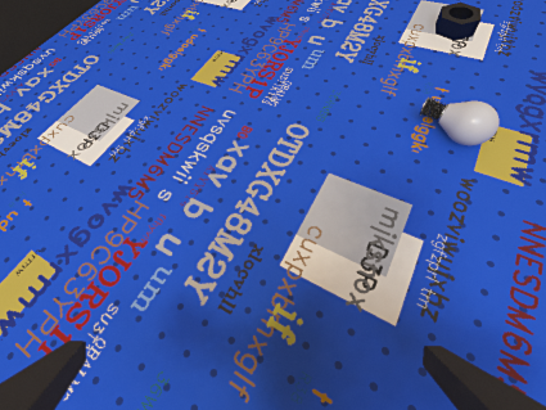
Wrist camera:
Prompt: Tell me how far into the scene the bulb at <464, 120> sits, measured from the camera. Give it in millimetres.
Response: 190 millimetres

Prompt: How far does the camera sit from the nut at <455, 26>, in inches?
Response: 9.7 inches

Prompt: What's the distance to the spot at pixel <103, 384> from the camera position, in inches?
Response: 5.9 inches

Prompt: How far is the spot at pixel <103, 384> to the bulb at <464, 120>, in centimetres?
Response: 22.5 centimetres

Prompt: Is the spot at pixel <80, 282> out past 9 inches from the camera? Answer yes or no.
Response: no

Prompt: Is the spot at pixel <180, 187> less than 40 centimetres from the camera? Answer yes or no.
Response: yes

